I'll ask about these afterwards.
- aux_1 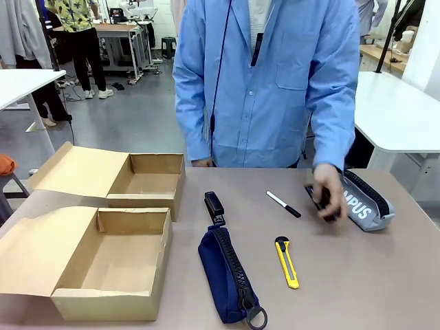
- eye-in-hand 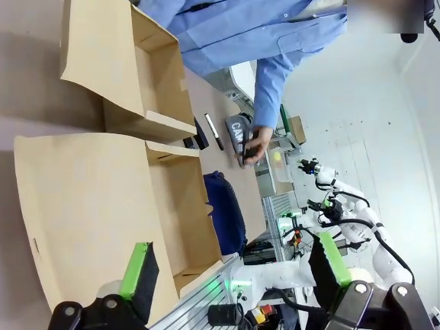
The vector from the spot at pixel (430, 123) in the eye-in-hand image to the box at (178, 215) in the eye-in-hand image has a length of 10.6 feet.
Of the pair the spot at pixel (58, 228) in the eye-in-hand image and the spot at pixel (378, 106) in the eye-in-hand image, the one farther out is the spot at pixel (378, 106) in the eye-in-hand image.
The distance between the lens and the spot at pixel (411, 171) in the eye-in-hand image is 9.0 feet.
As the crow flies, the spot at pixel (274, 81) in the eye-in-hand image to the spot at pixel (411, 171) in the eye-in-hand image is 9.2 feet.
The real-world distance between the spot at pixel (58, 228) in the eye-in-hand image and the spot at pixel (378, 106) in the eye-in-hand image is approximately 11.6 feet.
